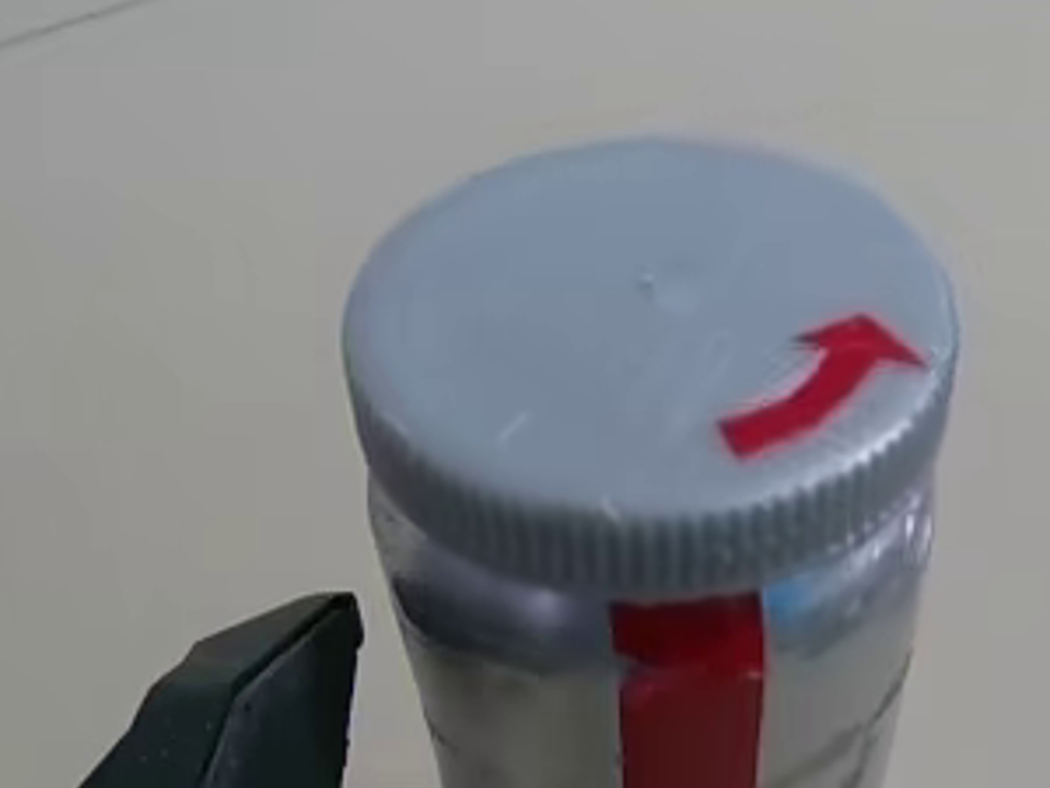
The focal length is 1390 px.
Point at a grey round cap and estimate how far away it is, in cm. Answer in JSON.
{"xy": [656, 362], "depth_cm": 9.7}
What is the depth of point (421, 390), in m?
0.10
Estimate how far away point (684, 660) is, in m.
0.10
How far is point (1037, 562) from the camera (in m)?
0.24
